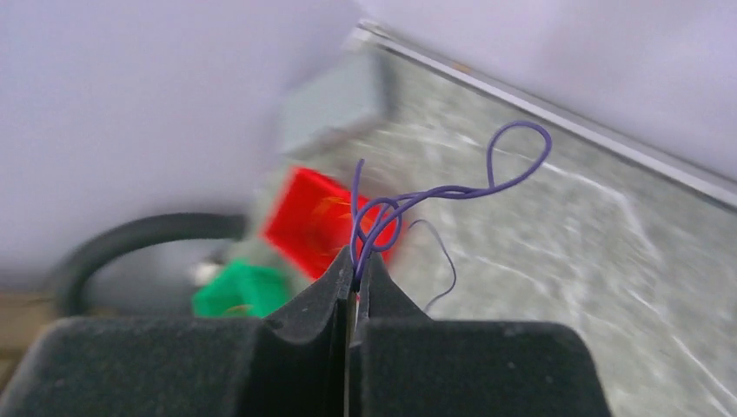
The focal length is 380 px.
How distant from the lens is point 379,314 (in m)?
0.081

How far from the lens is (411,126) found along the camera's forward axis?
1.788 ft

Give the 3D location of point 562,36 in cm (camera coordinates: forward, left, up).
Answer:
(32.8, -16.4, 15.0)

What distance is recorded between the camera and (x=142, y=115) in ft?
1.711

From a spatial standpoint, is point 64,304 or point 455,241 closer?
point 455,241

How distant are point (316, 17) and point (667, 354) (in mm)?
620

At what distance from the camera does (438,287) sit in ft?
1.531

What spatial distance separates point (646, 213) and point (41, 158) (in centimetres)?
70.3

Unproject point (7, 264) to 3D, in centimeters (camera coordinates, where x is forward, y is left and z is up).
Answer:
(51.9, 51.1, -8.0)

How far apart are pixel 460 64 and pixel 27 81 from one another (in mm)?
535

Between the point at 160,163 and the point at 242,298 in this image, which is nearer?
the point at 160,163

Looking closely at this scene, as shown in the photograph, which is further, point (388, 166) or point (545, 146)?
point (388, 166)

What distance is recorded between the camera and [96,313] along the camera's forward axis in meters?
0.584

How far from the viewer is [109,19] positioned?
1.441 ft

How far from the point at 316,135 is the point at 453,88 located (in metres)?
0.214

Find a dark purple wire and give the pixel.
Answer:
[452,190]

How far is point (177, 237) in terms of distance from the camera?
609mm

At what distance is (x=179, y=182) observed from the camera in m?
0.612
